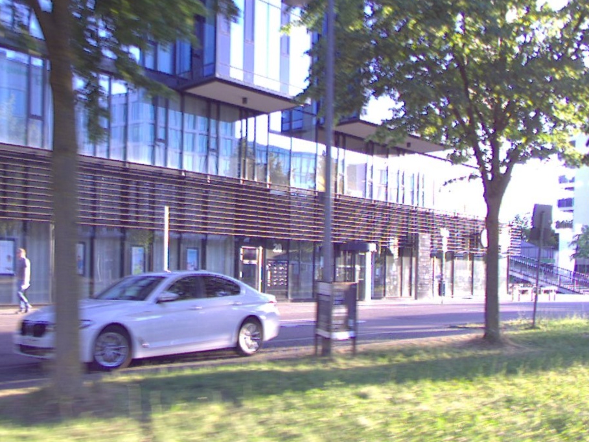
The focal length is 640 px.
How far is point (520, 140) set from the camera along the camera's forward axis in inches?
543

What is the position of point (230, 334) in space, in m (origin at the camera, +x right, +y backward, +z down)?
(-1.07, -10.78, 1.85)

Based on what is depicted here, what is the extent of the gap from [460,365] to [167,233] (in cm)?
1598

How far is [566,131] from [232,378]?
34.7 ft

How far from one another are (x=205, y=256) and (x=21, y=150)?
8.84 m

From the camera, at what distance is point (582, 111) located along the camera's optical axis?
14.2 metres

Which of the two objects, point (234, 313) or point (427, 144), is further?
point (427, 144)

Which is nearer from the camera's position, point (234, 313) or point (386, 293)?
point (234, 313)

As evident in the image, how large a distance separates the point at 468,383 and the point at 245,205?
812 inches

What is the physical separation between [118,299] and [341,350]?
4.14 meters

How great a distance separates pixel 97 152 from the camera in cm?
2185

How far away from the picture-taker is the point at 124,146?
22.8 metres

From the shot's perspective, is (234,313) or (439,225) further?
(439,225)

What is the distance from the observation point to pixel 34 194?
66.1 feet

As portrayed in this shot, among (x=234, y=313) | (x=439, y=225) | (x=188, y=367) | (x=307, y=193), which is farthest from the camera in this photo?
(x=439, y=225)

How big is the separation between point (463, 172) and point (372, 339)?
151 inches

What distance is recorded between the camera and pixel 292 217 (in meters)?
28.8

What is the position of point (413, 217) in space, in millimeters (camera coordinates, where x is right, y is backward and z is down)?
(6190, -36491, -113)

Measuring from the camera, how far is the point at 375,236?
34.5 metres

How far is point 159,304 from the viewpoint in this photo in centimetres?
963

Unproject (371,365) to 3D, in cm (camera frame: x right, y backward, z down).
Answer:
(114, -995, 212)

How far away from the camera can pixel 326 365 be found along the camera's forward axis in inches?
383

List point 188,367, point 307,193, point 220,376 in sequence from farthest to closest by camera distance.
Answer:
point 307,193 > point 188,367 > point 220,376
